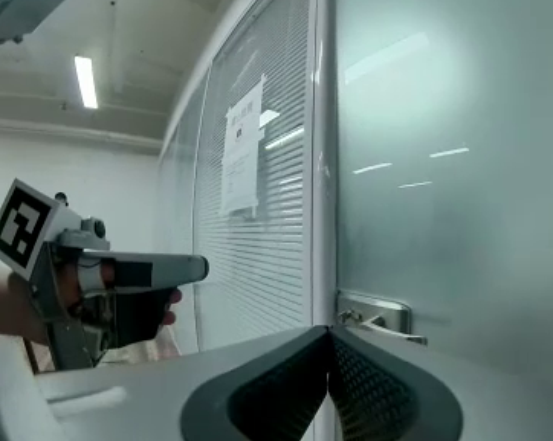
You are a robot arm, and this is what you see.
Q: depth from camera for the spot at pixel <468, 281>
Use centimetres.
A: approximately 22.8 cm
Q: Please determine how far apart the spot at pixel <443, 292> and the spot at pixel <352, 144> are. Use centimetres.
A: approximately 31.7 cm
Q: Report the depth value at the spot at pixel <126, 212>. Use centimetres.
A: approximately 392.8 cm
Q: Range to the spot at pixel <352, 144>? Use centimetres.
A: approximately 42.2 cm
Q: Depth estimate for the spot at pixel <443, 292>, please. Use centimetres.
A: approximately 25.9 cm
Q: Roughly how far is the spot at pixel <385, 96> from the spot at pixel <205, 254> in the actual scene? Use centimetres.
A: approximately 102.7 cm
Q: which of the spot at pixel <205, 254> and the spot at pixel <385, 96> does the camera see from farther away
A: the spot at pixel <205, 254>
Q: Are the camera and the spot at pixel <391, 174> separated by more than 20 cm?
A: yep
